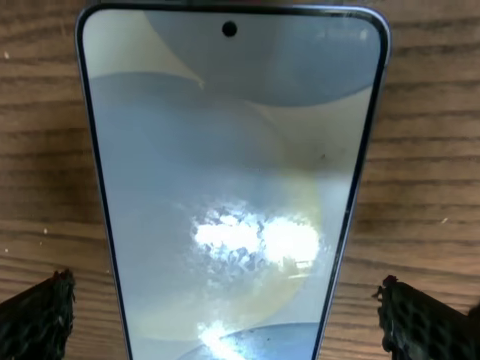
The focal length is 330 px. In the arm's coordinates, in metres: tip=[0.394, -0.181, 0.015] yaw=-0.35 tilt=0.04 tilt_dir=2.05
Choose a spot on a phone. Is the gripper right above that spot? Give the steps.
Phone: at (231, 180)
Going straight down, the gripper lands at: (228, 266)
Error right in the picture ≈ 0.001 m
Error up in the picture ≈ 0.031 m
Picture right, in the arm's axes = (cos(yaw), sin(yaw)) = (cos(-0.35), sin(-0.35)) = (0.939, -0.343)
Picture up, in the arm's axes = (-sin(yaw), cos(yaw)) = (0.343, 0.939)
Move = error right * picture right + error up * picture up = 0.001 * (0.939, -0.343) + 0.031 * (0.343, 0.939) = (0.012, 0.029) m
Goal = tip + move = (0.394, -0.181) + (0.012, 0.029) = (0.406, -0.152) m
Length of the move = sqrt(0.012^2 + 0.029^2) = 0.031 m
Lined up (within 0.02 m)? 0.031 >= 0.02, so no
